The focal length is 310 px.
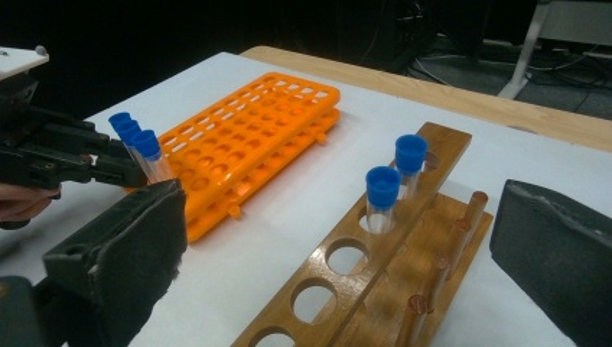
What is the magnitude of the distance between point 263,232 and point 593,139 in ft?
1.256

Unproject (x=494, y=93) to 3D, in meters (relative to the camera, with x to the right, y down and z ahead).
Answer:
(0.944, -0.398, 1.558)

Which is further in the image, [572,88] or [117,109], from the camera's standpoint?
[572,88]

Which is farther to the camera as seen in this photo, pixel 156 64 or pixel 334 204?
pixel 156 64

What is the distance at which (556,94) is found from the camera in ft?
4.786

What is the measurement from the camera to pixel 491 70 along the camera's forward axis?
5.686ft

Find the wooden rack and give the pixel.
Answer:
[403, 253]

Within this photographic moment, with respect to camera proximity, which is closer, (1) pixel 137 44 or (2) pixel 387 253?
(2) pixel 387 253

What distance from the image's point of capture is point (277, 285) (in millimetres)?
251

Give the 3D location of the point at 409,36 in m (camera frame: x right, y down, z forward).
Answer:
(0.582, -0.761, 1.750)

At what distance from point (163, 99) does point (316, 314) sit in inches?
17.64

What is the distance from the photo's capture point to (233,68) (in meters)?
0.580

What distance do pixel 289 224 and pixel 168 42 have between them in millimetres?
1126

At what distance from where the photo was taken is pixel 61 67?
0.882 metres

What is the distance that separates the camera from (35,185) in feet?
0.786

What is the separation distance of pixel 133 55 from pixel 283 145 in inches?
38.88

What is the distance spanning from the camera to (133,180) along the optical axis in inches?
10.60

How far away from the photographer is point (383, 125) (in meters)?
0.392
